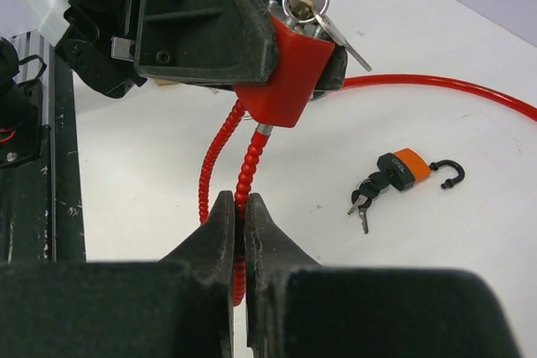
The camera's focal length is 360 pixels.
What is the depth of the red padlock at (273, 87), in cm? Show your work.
Physical size ~ 2.8 cm
Endpoints: (256, 121), (301, 35)
Size in the image = sqrt((301 - 256)**2 + (121 - 35)**2) = 97 px
Depth = focal length * physical size / size in the image = 360 * 2.8 / 97 = 10.4 cm
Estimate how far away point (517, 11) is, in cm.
55.9
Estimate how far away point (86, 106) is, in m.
0.584
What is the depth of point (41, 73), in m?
0.632
